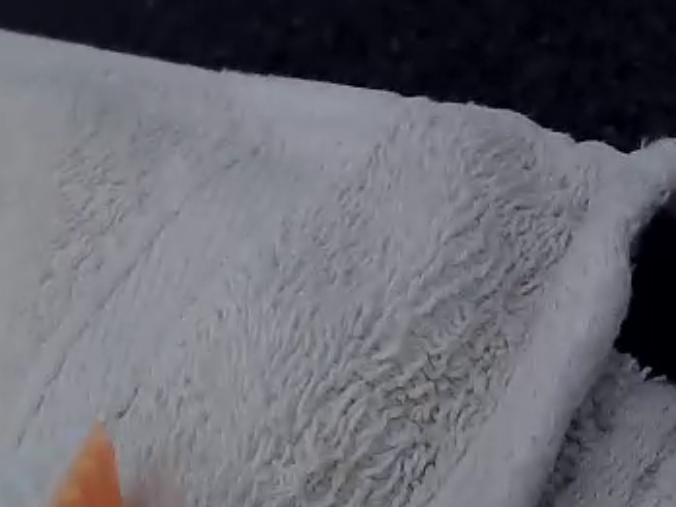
By my estimate, the surface at (x=177, y=16) is 0.191 m from the camera.
The picture puts the surface at (x=478, y=338) at a depth of 0.119 m.
The range from the camera to the surface at (x=278, y=465) is 0.120 m.
Relative to the camera, the surface at (x=337, y=0) sits at a depth of 0.168 m.
In this image, the depth of the surface at (x=414, y=375) is roughly 0.119 m.
The surface at (x=459, y=354) appears at a camera distance of 0.119 m.
Relative to the camera, the surface at (x=638, y=103) sits at a depth of 0.133 m.
